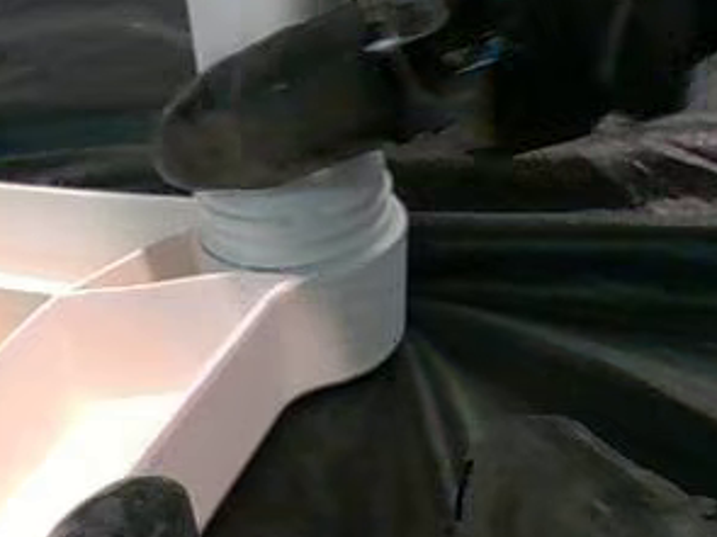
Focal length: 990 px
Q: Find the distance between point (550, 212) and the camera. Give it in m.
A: The depth is 0.28 metres.
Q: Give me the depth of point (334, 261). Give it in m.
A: 0.22 metres.
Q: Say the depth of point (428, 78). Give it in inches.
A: 7 inches, roughly.
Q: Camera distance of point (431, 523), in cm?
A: Estimated at 19 centimetres.
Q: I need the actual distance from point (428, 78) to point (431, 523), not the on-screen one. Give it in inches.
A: Approximately 3 inches.
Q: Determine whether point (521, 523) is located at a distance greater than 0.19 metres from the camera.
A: No.
